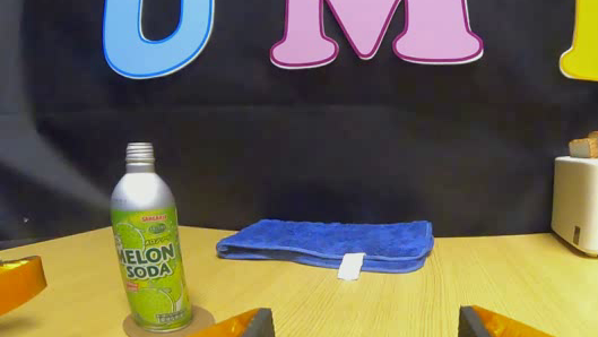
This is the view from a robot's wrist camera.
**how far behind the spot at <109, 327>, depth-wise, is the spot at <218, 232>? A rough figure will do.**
approx. 49 centimeters

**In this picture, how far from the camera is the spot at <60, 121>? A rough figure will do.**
approx. 87 centimeters

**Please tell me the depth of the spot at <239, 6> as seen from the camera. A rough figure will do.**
approx. 67 centimeters

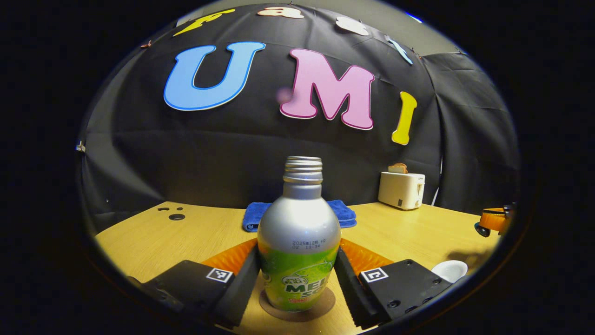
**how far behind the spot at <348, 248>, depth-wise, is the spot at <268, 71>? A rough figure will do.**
approx. 25 centimeters

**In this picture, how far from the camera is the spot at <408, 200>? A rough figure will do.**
approx. 46 centimeters

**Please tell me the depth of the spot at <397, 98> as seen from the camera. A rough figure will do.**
approx. 51 centimeters

